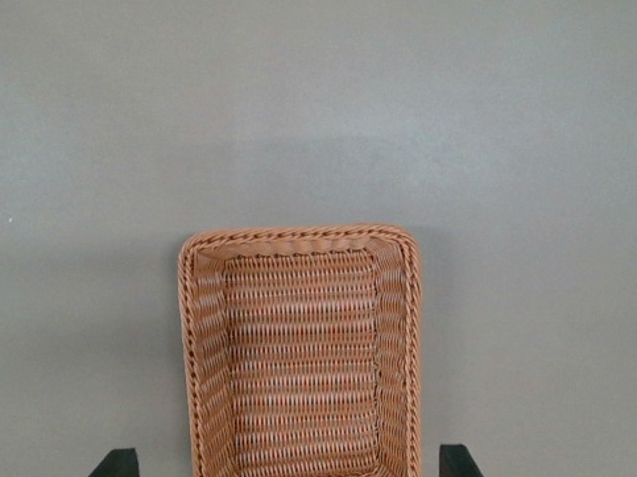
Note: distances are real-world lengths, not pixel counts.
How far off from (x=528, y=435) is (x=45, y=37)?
2.294 ft

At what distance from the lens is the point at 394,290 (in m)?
0.54

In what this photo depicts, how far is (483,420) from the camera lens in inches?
23.15

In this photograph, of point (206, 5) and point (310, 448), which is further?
point (310, 448)

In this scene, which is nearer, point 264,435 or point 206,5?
point 206,5

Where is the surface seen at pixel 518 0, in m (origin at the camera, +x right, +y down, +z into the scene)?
(0.212, -0.252, 0.551)

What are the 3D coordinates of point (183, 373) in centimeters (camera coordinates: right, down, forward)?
(-15.4, 15.5, 57.7)

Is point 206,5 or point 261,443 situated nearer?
point 206,5

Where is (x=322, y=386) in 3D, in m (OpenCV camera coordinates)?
(0.005, 0.172, 0.580)

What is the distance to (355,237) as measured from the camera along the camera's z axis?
526 millimetres

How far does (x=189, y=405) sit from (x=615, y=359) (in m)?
0.49

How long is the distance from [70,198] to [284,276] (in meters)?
0.25

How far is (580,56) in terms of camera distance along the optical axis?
556 mm

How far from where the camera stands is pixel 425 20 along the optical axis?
551mm

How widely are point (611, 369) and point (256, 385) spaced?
1.367 ft

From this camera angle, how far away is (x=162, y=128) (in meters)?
0.56

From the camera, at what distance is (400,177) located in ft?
1.86

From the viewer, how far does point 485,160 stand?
1.852 ft

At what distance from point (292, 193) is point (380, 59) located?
0.558ft

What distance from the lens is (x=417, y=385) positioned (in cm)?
53.3

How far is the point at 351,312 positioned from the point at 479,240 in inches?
6.50
